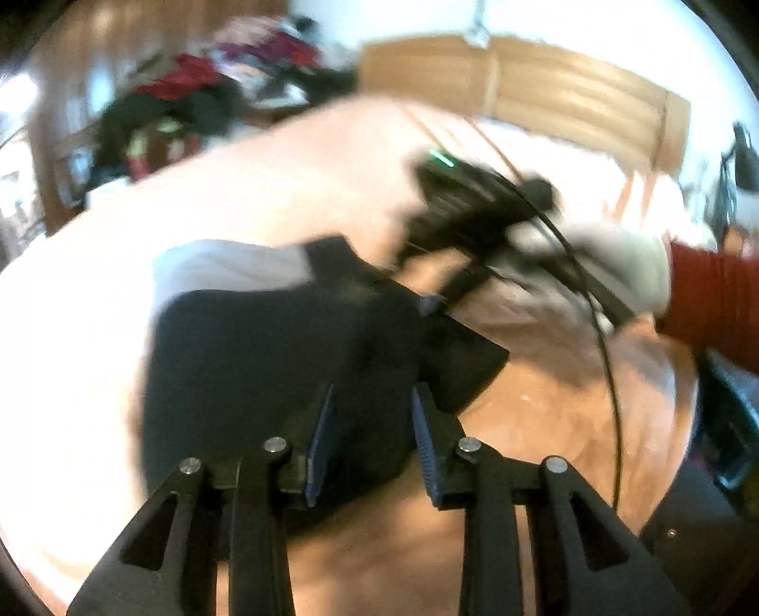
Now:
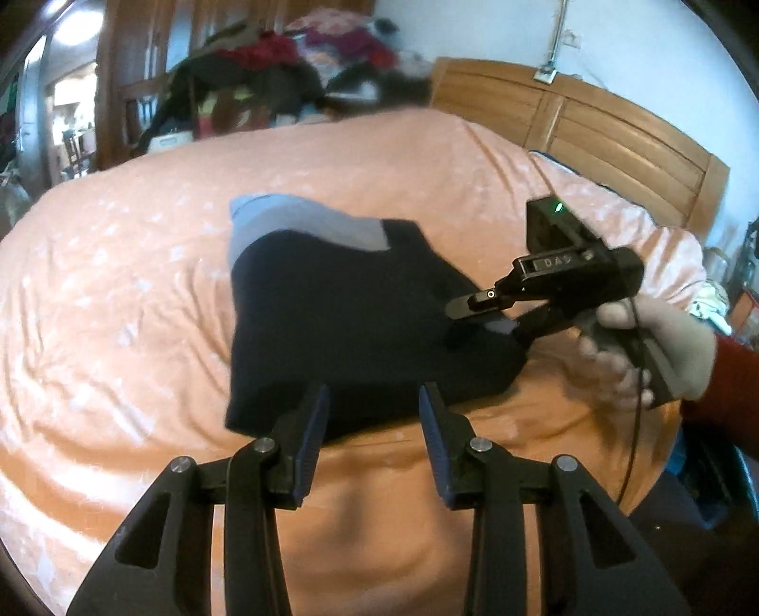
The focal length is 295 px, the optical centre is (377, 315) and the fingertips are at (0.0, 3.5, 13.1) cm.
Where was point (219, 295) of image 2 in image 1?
[139, 376]
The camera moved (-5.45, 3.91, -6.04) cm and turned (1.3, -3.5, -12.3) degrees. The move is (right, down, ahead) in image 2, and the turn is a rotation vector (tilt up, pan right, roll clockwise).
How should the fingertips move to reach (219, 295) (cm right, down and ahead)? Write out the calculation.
In image 1: (139, 376)
Lens distortion: too large to triangulate
Depth by eye ≈ 29.5 cm
Right of the camera ≈ -17.7 cm
Down from the camera ≈ -2.2 cm
Offset = (right, down, depth) − fingertips = (-17.7, -2.2, 29.5) − (0.0, 3.5, 13.1) = (-17.7, -5.7, 16.4) cm
Is that point where the fingertips would close? no
